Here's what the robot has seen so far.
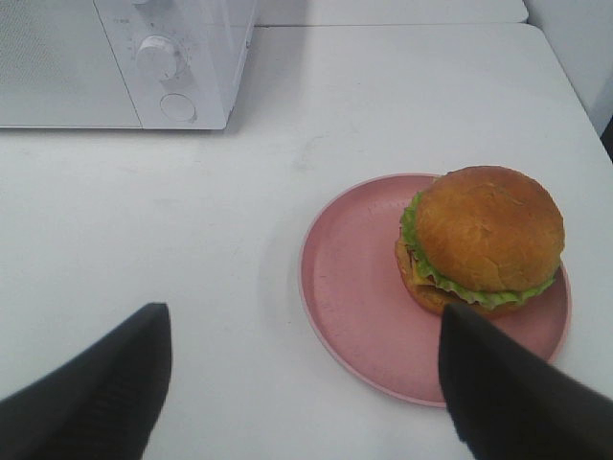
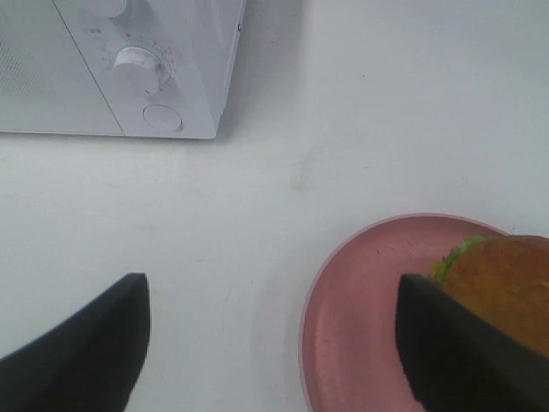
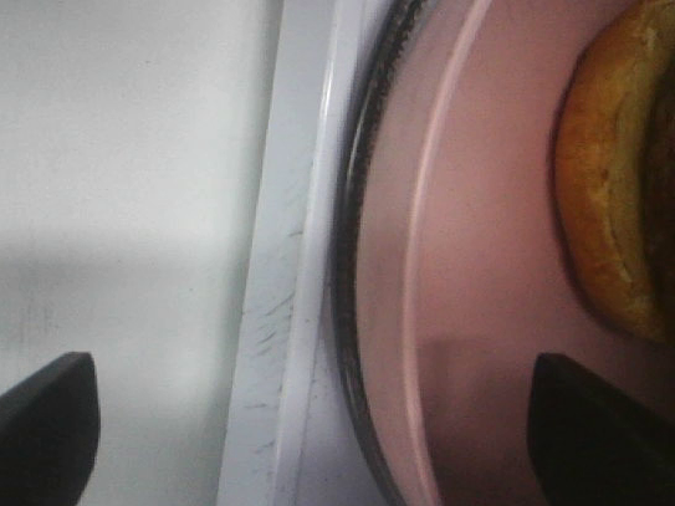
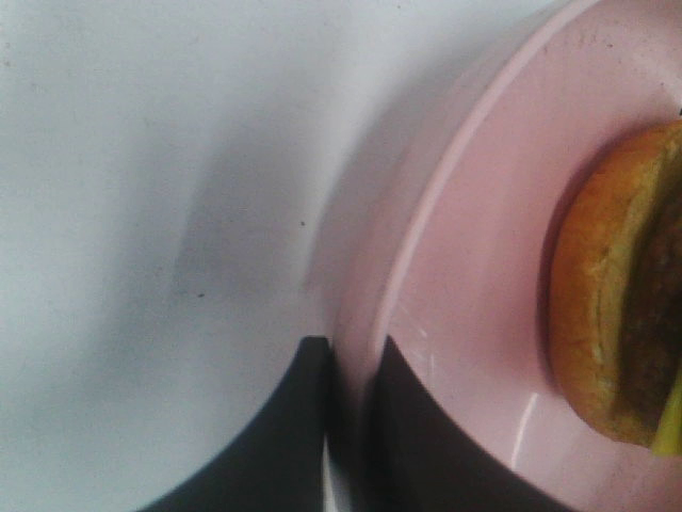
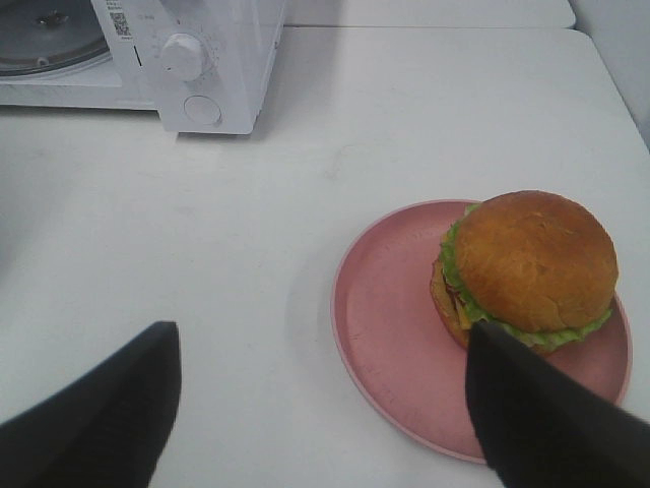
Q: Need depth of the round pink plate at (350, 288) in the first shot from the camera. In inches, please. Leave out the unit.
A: 15.8
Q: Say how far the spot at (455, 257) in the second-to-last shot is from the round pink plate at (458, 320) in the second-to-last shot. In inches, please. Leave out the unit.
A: 0.7
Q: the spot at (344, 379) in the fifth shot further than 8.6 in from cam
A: yes
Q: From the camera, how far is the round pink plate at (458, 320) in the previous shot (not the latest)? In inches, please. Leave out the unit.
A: 5.7
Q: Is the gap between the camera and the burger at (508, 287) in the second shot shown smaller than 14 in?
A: yes
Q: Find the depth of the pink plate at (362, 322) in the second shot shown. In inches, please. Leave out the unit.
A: 13.5
